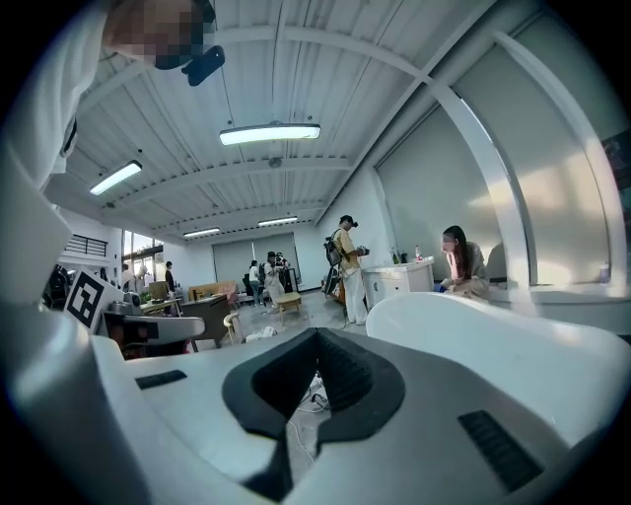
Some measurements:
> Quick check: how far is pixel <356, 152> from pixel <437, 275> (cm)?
247.5 cm
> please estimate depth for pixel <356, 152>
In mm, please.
2433 mm
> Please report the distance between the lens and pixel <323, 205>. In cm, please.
447.8 cm
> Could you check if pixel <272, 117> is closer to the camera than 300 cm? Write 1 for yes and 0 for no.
1
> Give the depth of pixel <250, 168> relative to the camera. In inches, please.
86.2 in
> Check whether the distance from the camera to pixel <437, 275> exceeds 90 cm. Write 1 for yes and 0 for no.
1
